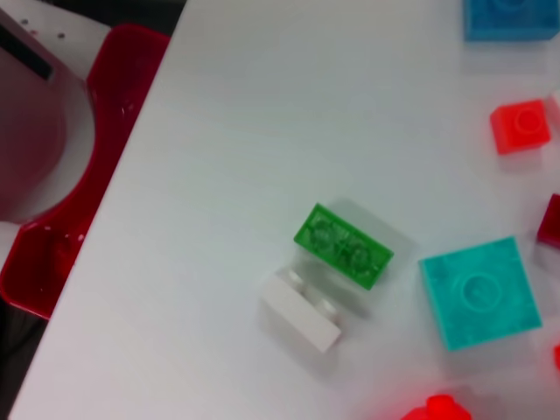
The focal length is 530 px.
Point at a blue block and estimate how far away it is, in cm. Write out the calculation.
Location: (479, 289)
Edges: (432, 307), (528, 280)
Size in pixels = √((528 − 432)² + (307 − 280)²) = 100 px
True size ≈ 3.2 cm
Distance = focal length × true size ÷ size in pixels = 530 × 3.2 ÷ 100 = 17.0 cm
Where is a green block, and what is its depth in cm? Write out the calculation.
Location: (325, 235)
Edges: (306, 221), (381, 271)
Size in pixels = √((381 − 306)² + (271 − 221)²) = 90 px
True size ≈ 3.1 cm
Distance = focal length × true size ÷ size in pixels = 530 × 3.1 ÷ 90 = 18.3 cm
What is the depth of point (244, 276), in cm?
19.0
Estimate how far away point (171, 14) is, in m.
0.936
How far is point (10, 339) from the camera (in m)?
0.867
